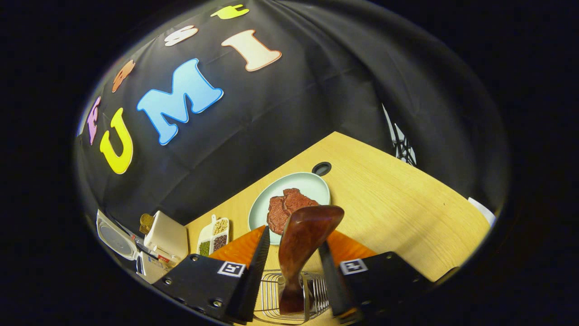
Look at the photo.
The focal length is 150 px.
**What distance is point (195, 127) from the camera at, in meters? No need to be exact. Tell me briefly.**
The camera is 0.45 metres from point (195, 127).

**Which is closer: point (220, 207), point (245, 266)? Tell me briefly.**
That would be point (245, 266).

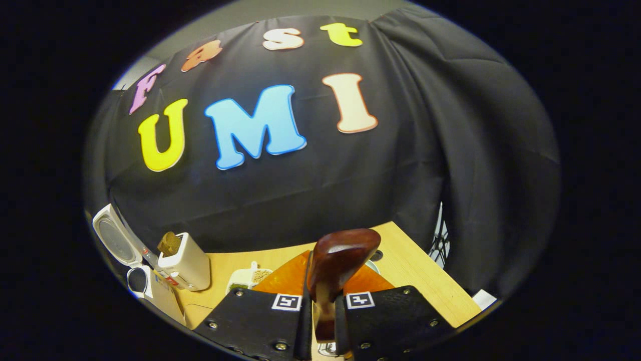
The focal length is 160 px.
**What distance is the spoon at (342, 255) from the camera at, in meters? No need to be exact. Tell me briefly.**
The camera is 0.06 metres from the spoon at (342, 255).

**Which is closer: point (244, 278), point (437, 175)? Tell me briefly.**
That would be point (244, 278).

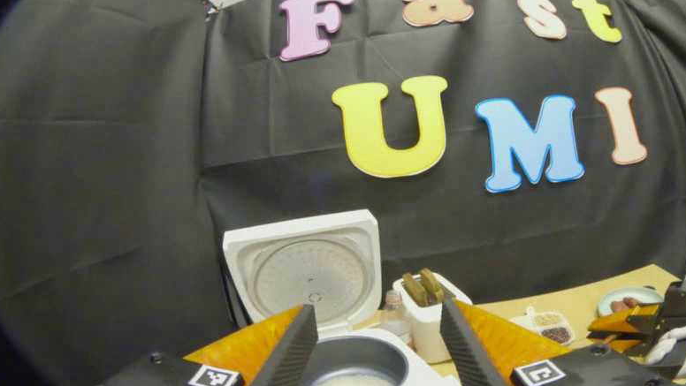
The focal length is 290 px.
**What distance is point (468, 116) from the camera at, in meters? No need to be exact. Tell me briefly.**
The camera is 0.79 metres from point (468, 116).

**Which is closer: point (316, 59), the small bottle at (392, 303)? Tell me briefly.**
That would be the small bottle at (392, 303).

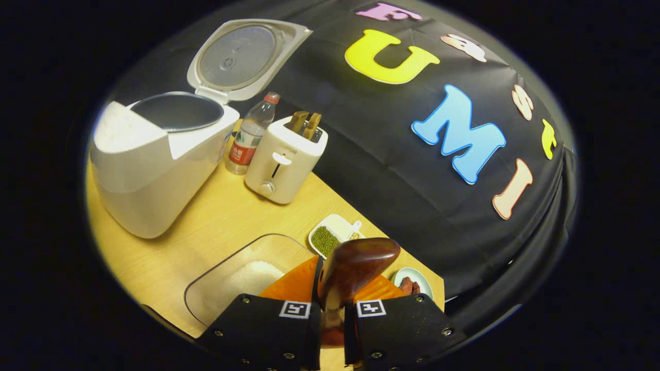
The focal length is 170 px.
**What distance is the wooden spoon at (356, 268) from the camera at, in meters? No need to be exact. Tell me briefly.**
The camera is 0.06 metres from the wooden spoon at (356, 268).

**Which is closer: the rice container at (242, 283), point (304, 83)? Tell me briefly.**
That would be the rice container at (242, 283).

